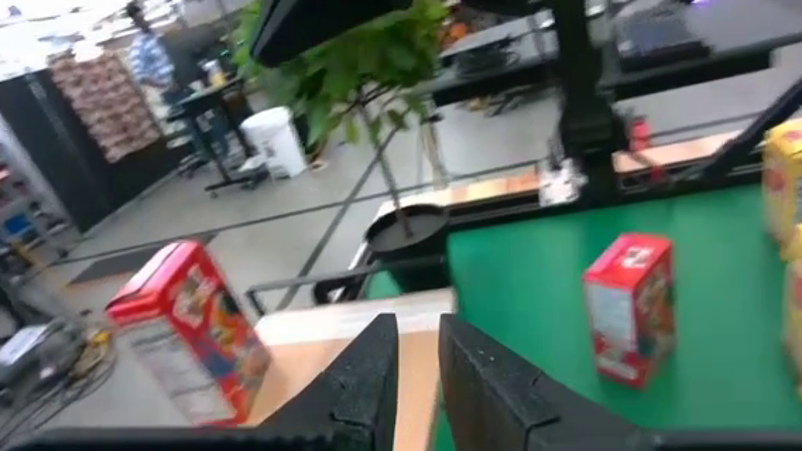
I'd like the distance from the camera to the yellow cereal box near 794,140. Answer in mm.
approx. 438 mm
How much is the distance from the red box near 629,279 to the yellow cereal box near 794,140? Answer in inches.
approx. 9.9 in
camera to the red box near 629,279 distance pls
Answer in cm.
approx. 36.2 cm
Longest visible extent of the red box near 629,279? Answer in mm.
approx. 136 mm
